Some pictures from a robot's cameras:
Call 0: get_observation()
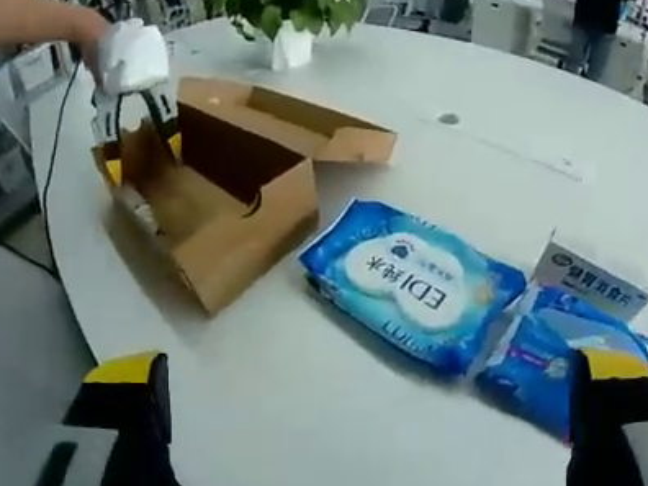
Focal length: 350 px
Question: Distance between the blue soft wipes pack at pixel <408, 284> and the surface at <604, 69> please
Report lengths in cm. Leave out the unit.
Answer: 292.4

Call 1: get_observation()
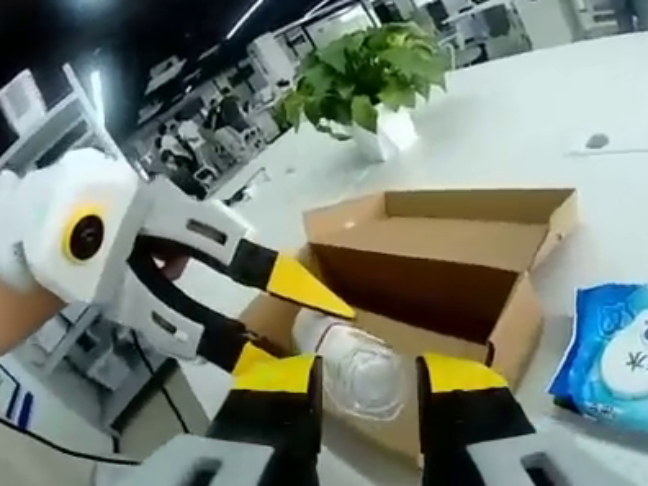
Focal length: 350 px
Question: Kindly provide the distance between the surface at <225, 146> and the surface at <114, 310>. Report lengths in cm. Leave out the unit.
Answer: 587.4

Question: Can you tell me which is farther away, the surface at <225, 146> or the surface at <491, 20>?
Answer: surface at <225, 146>

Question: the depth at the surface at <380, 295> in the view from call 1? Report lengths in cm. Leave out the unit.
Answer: 39.6

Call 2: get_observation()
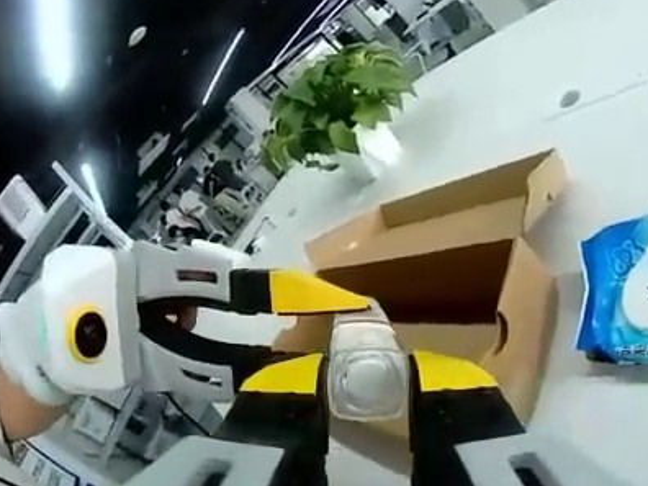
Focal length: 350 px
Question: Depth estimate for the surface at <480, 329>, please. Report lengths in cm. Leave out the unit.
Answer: 29.8

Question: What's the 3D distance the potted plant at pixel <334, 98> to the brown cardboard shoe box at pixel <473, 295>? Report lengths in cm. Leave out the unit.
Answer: 50.9

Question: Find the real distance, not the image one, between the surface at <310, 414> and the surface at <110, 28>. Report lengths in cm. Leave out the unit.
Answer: 360.2

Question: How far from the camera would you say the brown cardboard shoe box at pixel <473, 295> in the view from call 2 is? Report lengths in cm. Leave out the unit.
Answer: 29.7

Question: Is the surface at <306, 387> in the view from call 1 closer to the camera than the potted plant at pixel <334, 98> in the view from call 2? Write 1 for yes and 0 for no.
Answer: 1

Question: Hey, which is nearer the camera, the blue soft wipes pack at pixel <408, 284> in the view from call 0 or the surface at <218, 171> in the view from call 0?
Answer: blue soft wipes pack at pixel <408, 284> in the view from call 0

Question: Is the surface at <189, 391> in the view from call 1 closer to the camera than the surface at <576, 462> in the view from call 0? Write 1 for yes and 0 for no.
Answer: 0

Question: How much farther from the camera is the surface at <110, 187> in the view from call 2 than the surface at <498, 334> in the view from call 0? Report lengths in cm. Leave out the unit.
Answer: 452.2

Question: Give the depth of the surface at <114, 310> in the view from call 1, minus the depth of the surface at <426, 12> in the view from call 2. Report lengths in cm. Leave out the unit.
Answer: -269.9

